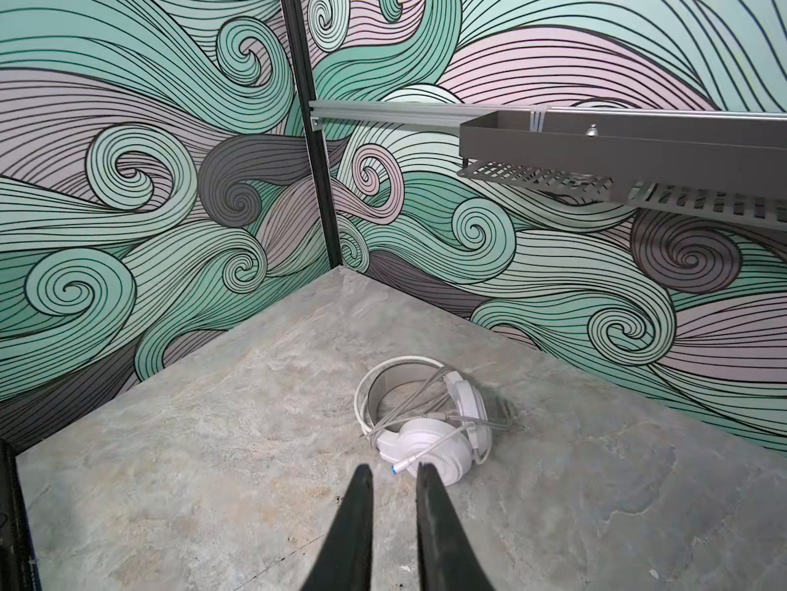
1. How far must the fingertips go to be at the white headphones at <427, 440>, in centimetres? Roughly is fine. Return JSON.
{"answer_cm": 34}
